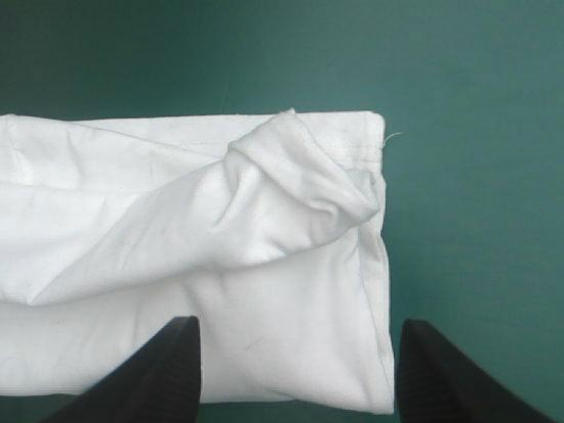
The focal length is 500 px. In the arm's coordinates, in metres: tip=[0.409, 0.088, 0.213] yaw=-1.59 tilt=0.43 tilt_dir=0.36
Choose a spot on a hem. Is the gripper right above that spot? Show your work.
Hem: pixel (380, 254)
Going straight down, the gripper lands at: (333, 306)
Error right in the image ≈ 0.020 m
Error up in the image ≈ 0.021 m
Image right, in the arm's axes = (cos(yaw), sin(yaw)) = (cos(-1.59), sin(-1.59)) = (-0.019, -1.000)
Image up, in the arm's axes = (-sin(yaw), cos(yaw)) = (1.000, -0.019)
Move = error right · image right + error up · image up = 0.020 · (-0.019, -1.000) + 0.021 · (1.000, -0.019) = (0.021, -0.020) m
Target = tip + move = (0.409, 0.088) + (0.021, -0.020) = (0.430, 0.068) m
Distance to move = √(0.021² + (-0.020)²) = 0.029 m
Lined up (within 0.02 m)? 0.029 ≥ 0.02, so no
